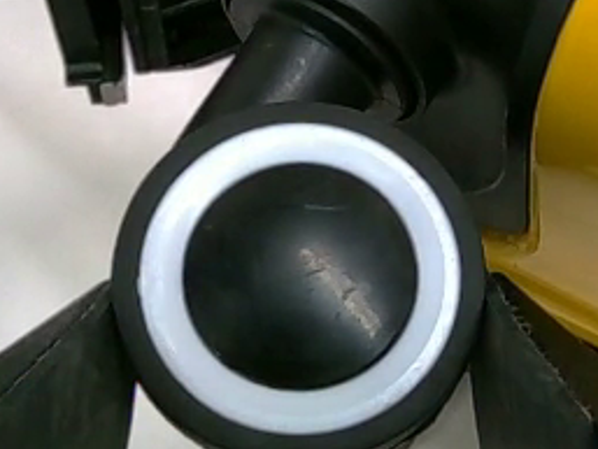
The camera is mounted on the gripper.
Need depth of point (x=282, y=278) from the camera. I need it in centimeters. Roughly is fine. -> 12 cm
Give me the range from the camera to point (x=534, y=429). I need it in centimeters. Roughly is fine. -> 10 cm
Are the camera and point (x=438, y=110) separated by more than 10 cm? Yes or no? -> yes
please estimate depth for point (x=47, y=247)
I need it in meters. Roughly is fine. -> 0.40 m
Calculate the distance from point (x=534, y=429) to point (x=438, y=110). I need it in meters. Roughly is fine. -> 0.07 m
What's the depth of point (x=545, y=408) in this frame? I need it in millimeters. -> 94 mm
